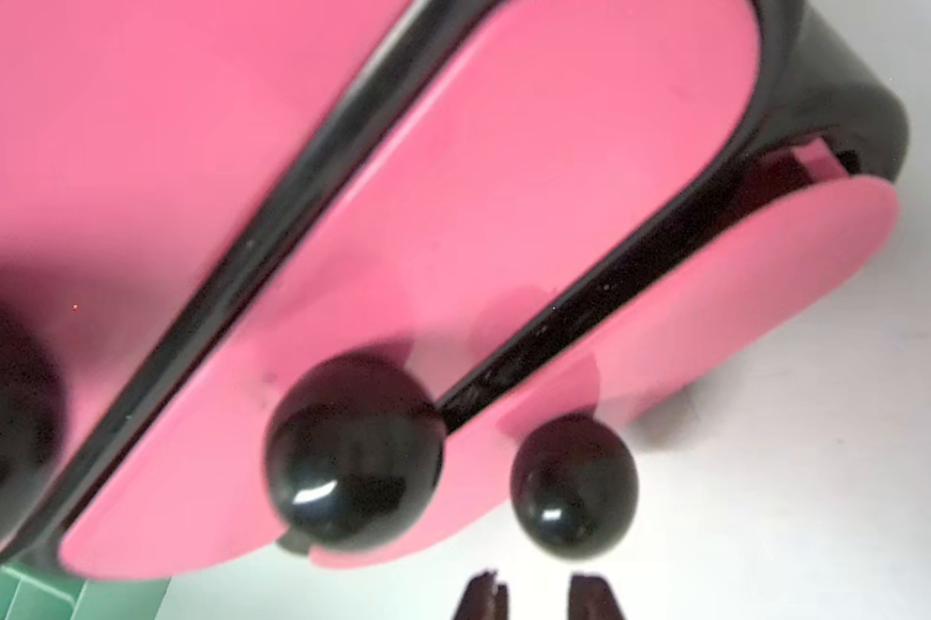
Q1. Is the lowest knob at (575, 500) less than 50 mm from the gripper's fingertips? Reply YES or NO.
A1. YES

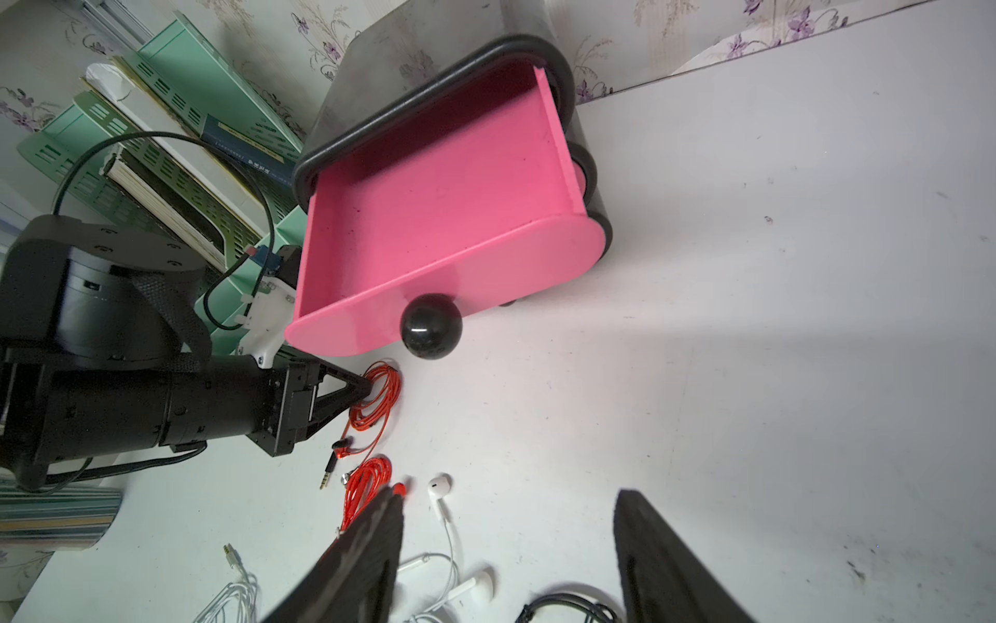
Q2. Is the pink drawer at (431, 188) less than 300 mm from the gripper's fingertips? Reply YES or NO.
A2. YES

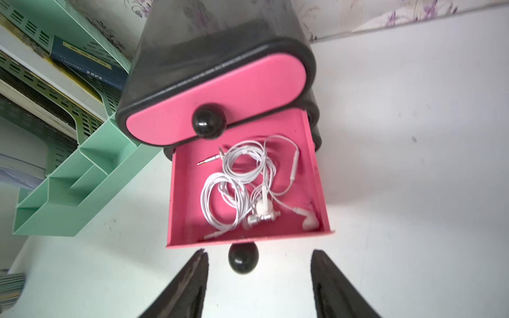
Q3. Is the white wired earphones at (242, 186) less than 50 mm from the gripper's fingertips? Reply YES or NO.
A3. NO

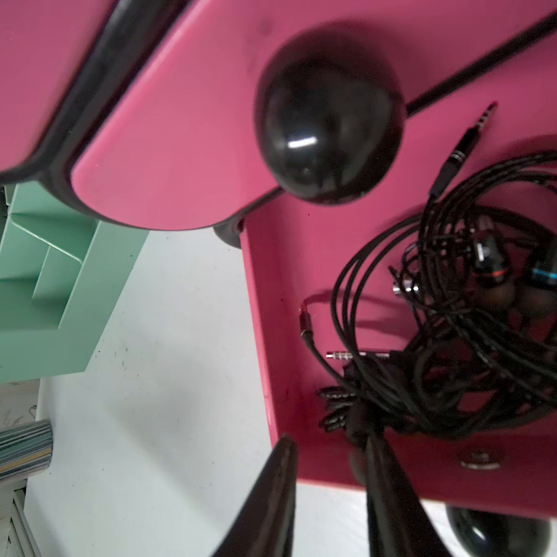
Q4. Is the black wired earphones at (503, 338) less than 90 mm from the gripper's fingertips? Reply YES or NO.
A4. YES

